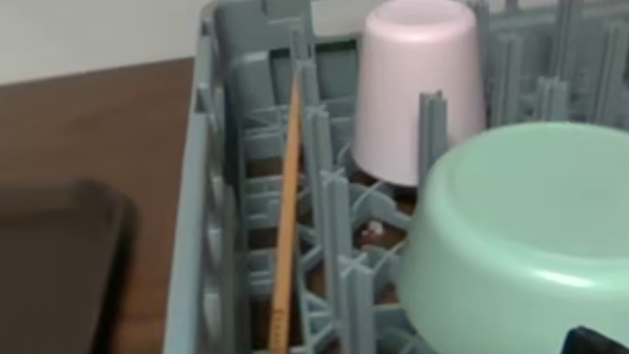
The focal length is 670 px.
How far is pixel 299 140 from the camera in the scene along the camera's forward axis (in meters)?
0.371

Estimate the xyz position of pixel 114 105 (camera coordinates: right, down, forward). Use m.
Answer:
(-0.169, -0.059, 0.542)

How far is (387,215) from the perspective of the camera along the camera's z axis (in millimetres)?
371

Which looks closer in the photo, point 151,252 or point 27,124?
point 151,252

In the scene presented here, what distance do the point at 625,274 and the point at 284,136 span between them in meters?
0.259

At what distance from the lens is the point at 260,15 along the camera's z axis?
0.442m

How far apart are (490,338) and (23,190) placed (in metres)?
0.316

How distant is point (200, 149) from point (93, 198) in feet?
0.551

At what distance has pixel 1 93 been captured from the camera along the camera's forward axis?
1.907 ft

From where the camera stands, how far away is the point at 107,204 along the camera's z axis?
16.25 inches

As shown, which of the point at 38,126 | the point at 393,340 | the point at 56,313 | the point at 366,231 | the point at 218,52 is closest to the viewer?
the point at 393,340

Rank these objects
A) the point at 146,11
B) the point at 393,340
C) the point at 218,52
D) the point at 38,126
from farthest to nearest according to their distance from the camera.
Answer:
the point at 146,11, the point at 38,126, the point at 218,52, the point at 393,340

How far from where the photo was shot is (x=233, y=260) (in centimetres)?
30.7

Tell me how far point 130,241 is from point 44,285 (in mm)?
56

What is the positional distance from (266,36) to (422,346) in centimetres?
24.4

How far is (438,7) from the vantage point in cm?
35.7

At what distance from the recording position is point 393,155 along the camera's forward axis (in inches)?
14.45

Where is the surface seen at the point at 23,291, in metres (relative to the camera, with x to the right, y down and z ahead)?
(-0.163, 0.064, 0.356)

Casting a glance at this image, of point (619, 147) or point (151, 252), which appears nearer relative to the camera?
point (619, 147)

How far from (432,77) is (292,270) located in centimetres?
11.8

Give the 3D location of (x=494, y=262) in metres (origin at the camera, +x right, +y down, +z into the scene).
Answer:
(0.056, 0.027, 0.224)

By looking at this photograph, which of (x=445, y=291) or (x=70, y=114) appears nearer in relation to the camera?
(x=445, y=291)

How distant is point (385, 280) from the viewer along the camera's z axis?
0.331 meters
